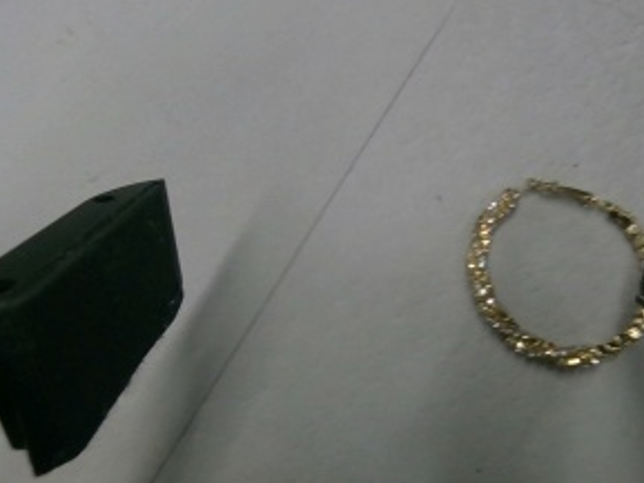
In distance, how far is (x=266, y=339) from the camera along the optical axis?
108 millimetres

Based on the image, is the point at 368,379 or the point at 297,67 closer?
the point at 368,379

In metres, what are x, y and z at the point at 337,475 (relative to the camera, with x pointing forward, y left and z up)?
(0.098, -0.003, -0.047)

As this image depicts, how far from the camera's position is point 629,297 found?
0.334ft

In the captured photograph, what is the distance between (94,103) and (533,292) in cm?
12.0

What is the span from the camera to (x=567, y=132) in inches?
4.56

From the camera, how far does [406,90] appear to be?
124mm

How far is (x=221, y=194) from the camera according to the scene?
0.394 ft

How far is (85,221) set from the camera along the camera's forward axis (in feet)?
0.235

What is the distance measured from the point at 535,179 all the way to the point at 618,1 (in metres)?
0.063

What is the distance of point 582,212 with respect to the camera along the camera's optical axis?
109 millimetres

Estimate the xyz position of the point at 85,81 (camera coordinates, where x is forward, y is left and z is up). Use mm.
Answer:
(135, 62, 42)

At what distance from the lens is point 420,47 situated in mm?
128

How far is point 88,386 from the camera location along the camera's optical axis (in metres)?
0.066

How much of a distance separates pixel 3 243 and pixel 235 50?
2.91 inches

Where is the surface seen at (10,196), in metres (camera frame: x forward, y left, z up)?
(0.127, 0.075, 0.011)

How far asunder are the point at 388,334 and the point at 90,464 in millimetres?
67

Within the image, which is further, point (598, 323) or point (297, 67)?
point (297, 67)

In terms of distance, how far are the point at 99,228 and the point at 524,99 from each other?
0.103 meters

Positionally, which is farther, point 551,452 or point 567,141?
point 567,141

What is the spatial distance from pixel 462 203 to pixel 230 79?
0.225ft
